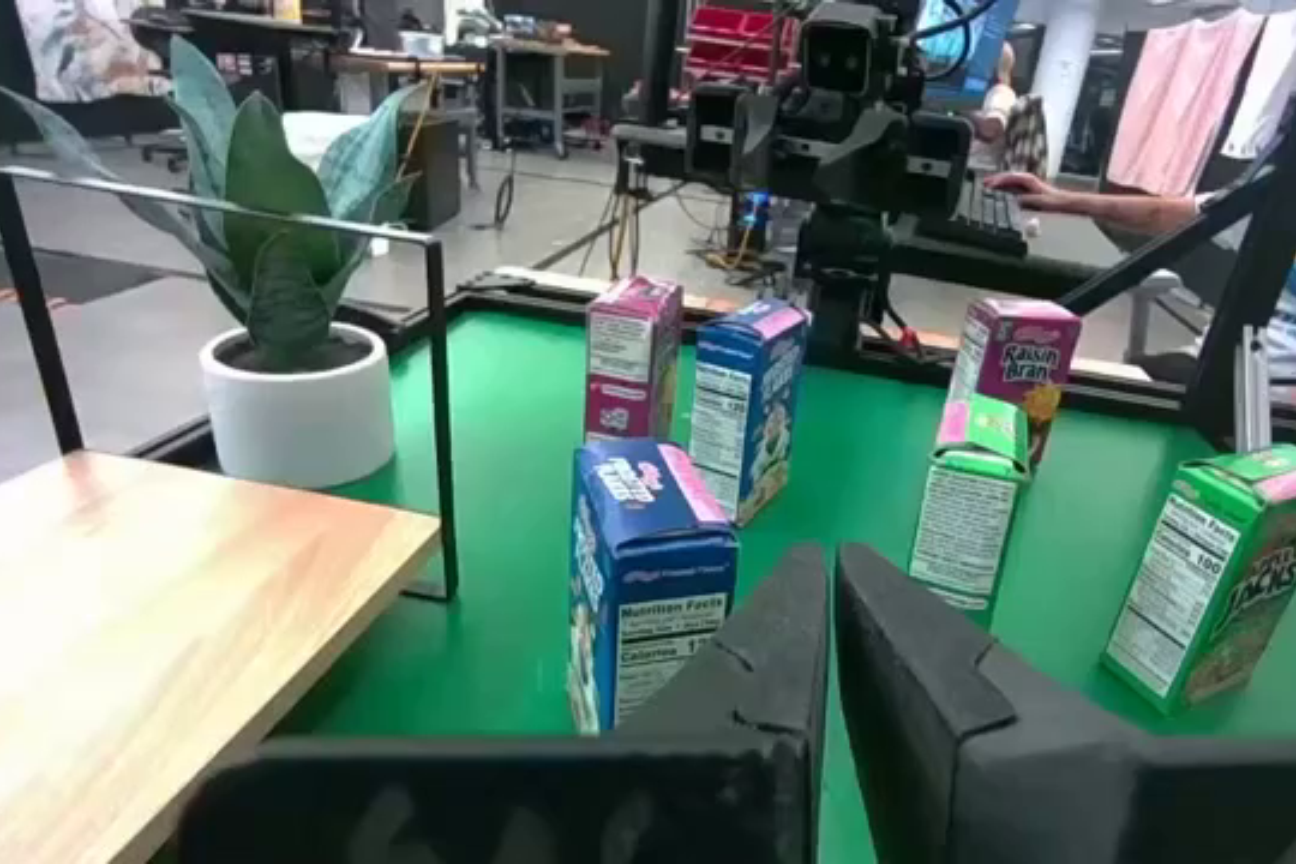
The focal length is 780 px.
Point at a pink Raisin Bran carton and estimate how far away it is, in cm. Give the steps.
Location: (1018, 332)
Endpoints: (959, 362), (1061, 388)
Apparent size = √((1061 − 959)² + (388 − 362)²) = 105 px
Physical size ≈ 7.9 cm
Depth = focal length × physical size / apparent size = 780 × 7.9 / 105 = 58.7 cm
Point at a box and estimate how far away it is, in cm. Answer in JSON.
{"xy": [1251, 505], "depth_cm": 32.8}
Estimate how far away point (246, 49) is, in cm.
366.8
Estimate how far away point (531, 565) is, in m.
0.419
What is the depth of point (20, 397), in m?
2.140
